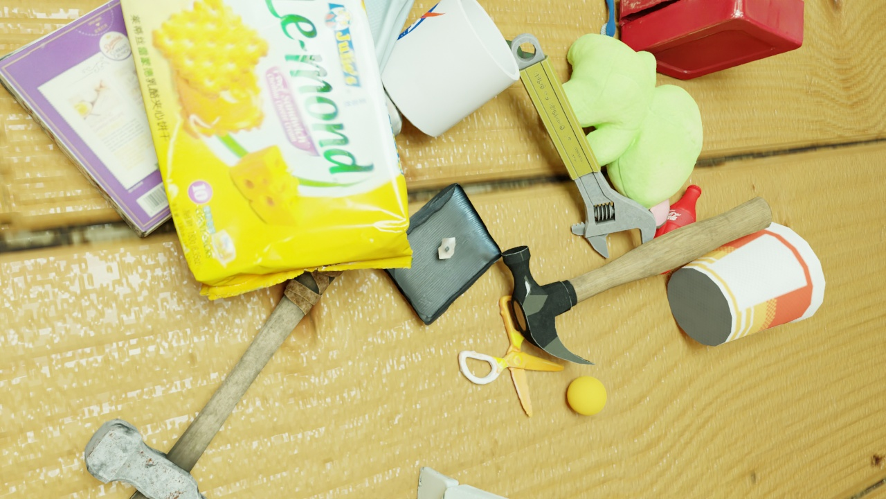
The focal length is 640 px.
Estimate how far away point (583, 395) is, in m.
0.640
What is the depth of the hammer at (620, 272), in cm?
65.5
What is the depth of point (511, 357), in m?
0.630
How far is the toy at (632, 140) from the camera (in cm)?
68.0
